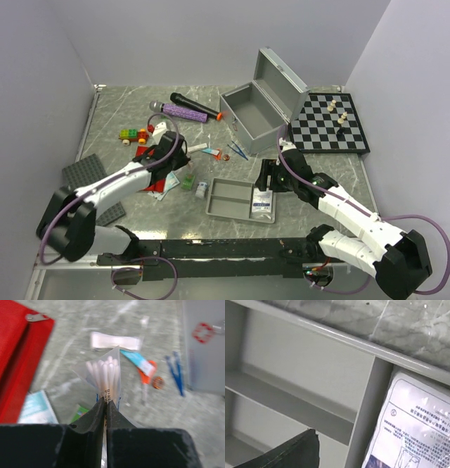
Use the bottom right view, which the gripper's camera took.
**Checking: how far is the packet at <416, 448> from my camera right now? A rough figure will do. Write numbers in words.**
one hundred ninety-six millimetres

**I'm trying to tell which is farther from the camera, the point at <253, 347> or the point at <342, 319>.**
the point at <253, 347>

**I need the depth offset of the tray at <280, 358> relative to the point at <383, 307>, please. A rough figure will do. Write numbers in words.**
fifty-six millimetres

**Give the 3D distance separating the packet at <416, 448> and the point at <353, 369>. A rough figure will do. Write numbers in words.**
eighty-two millimetres

**What's the camera's distance to the point at <389, 452>? A rough figure will do. Write numbers in words.**
two hundred thirteen millimetres

**Which is nearest the camera out of the point at <415, 339> and the point at <274, 467>?**
the point at <274, 467>

